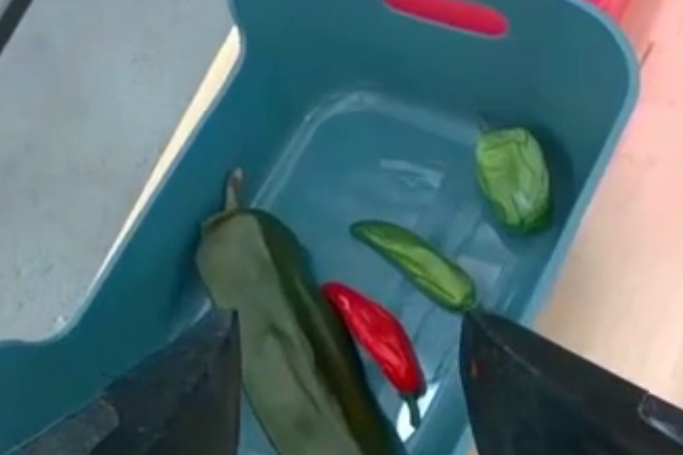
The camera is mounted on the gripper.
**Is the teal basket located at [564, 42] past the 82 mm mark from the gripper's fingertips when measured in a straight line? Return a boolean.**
True

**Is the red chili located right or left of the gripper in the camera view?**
Right.

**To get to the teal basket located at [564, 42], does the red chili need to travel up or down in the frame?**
Up.

